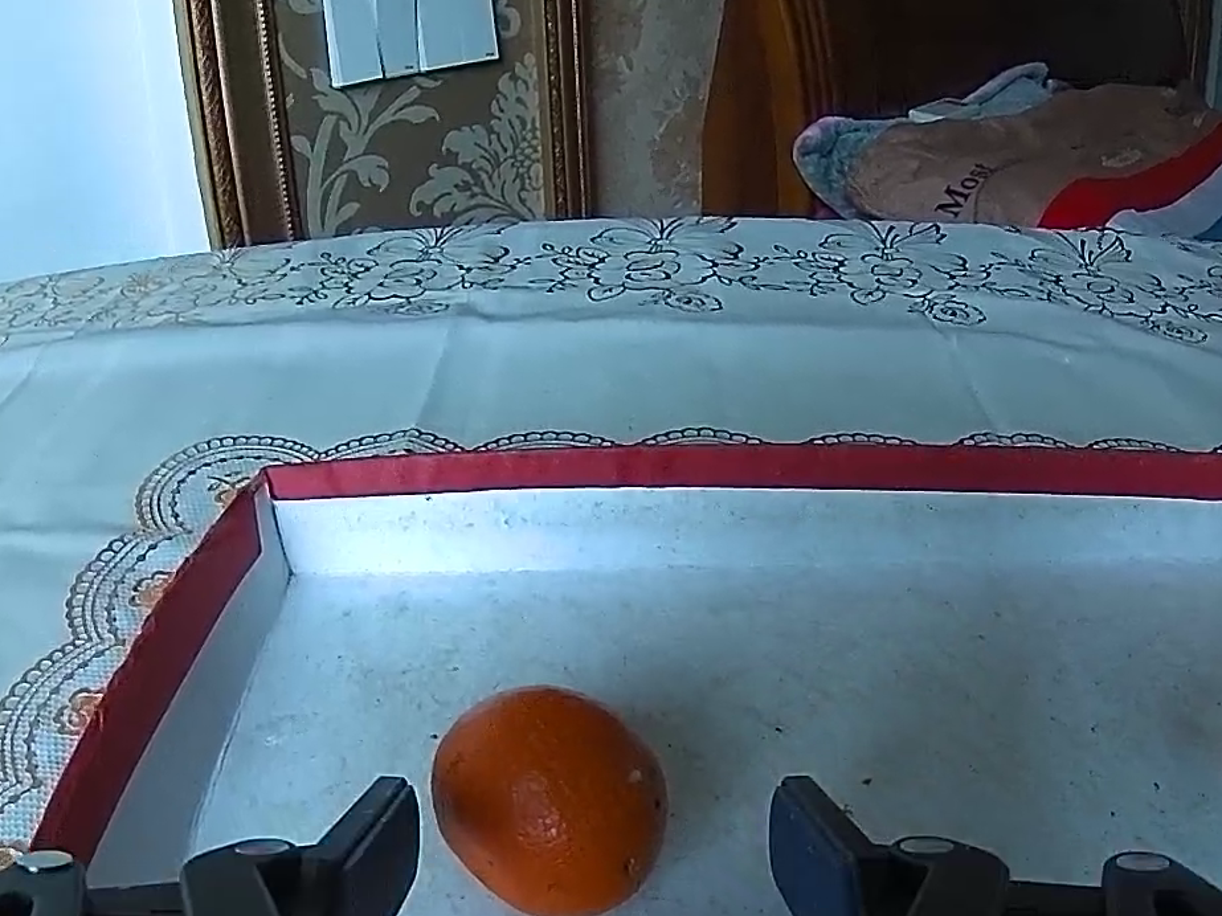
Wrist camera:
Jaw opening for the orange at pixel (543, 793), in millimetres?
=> 43 millimetres.
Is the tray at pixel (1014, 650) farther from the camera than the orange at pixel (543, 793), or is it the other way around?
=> The tray.
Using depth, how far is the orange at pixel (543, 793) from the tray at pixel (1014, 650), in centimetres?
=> 13.5 centimetres.
